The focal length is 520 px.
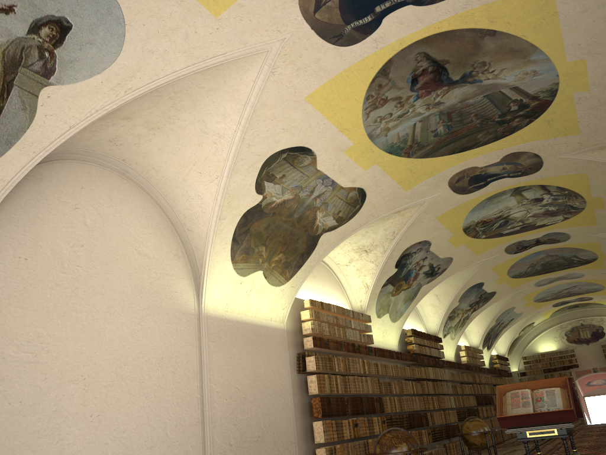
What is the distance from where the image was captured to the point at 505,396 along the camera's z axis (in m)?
9.61

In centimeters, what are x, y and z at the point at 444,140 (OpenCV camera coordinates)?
(327, -225, 1210)

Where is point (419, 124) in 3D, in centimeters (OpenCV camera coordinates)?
(252, -244, 1131)

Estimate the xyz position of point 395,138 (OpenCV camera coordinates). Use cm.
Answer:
(203, -218, 1158)

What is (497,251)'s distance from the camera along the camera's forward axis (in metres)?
20.7

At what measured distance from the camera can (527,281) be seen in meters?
26.2

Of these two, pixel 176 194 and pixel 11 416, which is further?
pixel 176 194

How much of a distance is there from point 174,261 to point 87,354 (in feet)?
9.23

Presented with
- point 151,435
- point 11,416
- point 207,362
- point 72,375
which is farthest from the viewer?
point 207,362

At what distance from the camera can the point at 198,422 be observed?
9.93 m

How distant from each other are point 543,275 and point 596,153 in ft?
46.9

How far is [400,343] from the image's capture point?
811 inches

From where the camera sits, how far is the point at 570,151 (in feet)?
42.4

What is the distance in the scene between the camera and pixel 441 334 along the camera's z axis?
79.4 feet

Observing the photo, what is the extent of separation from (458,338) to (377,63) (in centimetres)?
2027

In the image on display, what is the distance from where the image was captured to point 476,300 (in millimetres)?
25186

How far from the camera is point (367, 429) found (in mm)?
14577

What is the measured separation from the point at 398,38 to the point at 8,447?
8.35m

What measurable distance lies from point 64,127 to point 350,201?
7262mm

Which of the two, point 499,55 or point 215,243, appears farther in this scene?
point 215,243

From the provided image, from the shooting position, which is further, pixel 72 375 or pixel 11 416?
pixel 72 375

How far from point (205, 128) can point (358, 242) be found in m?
7.72

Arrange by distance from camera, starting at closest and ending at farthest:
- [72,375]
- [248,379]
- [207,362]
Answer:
[72,375]
[207,362]
[248,379]
